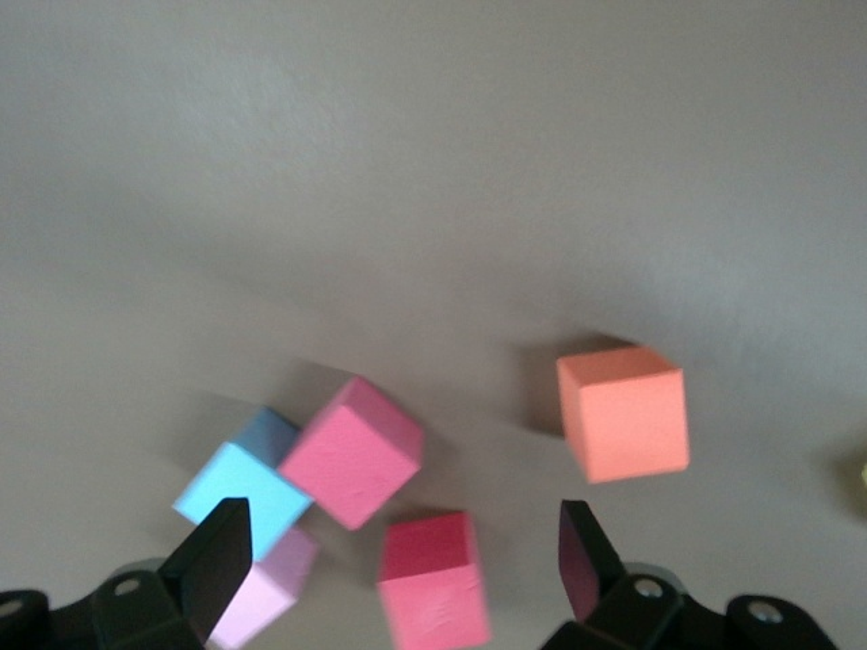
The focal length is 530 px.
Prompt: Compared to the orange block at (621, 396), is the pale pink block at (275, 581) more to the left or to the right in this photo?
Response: left

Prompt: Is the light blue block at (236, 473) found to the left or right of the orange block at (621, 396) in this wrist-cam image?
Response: left

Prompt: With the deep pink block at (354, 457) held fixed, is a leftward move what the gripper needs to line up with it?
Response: yes

